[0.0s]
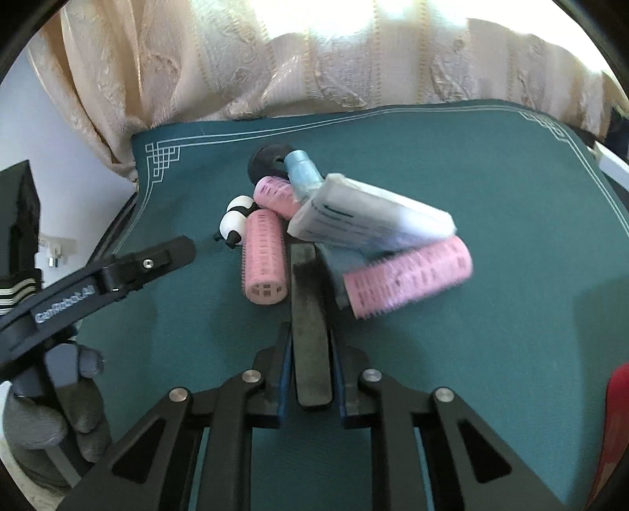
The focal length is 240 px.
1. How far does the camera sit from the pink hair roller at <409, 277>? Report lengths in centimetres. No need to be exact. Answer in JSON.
{"result_cm": 11}
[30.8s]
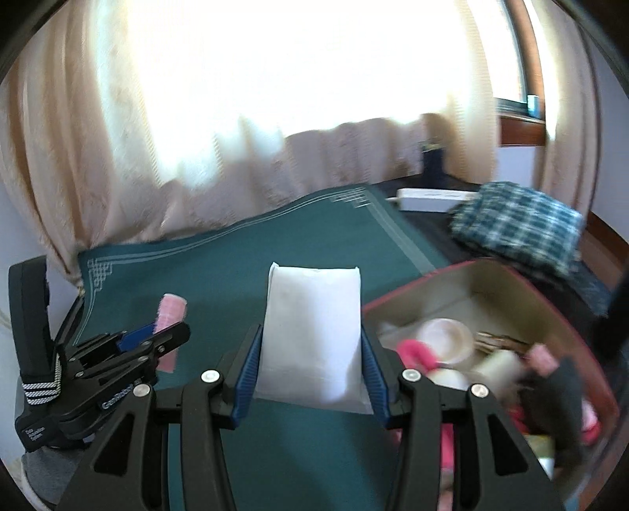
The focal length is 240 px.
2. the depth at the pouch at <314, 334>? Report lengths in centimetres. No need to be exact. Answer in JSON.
{"result_cm": 11}
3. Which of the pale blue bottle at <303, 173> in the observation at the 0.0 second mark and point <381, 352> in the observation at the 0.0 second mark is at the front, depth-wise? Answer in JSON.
{"result": "point <381, 352> in the observation at the 0.0 second mark"}
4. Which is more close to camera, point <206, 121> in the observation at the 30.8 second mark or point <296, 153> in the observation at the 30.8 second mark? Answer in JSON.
{"result": "point <206, 121> in the observation at the 30.8 second mark"}
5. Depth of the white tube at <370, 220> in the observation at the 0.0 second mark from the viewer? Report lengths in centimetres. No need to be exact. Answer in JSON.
{"result_cm": 10}
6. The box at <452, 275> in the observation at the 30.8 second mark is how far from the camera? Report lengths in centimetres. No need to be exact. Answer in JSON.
{"result_cm": 22}
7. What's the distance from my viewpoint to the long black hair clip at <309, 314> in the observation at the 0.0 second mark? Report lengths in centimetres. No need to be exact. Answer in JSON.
{"result_cm": 12}
